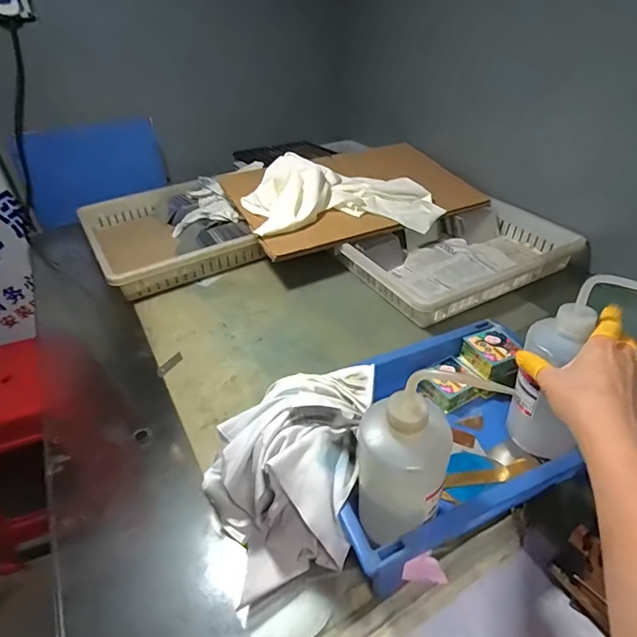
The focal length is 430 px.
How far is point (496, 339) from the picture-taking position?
54.8 cm

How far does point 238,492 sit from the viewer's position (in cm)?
42.2

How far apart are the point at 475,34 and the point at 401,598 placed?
1.693 meters

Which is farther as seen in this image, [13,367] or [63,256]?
[63,256]

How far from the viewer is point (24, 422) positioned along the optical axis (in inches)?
40.55

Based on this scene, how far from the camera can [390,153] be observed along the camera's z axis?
1.033 m

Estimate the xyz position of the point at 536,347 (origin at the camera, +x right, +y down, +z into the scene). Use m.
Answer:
(0.210, 0.028, 0.418)

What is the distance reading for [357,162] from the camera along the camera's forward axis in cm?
103.2

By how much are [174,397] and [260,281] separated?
0.318 metres

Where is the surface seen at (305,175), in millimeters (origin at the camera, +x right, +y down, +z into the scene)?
(-26, -285, 861)

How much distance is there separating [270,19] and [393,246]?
111.7 centimetres

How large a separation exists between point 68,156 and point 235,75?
724 mm

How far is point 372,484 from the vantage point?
360 mm

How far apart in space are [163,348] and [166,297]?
0.165m

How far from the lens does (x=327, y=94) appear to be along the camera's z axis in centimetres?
164.1

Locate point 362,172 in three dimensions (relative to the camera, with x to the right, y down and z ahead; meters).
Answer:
(0.105, -0.345, 1.025)

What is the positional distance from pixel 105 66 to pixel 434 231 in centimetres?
106.2

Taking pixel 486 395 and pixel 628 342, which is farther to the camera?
pixel 486 395

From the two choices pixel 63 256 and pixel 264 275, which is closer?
pixel 264 275

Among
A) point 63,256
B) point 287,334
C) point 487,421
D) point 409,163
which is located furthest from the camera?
point 63,256

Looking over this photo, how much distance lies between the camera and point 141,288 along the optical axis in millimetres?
812

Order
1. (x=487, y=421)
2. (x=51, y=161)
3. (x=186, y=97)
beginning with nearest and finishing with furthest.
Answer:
1. (x=487, y=421)
2. (x=51, y=161)
3. (x=186, y=97)

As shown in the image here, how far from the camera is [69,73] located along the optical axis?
1.127 m
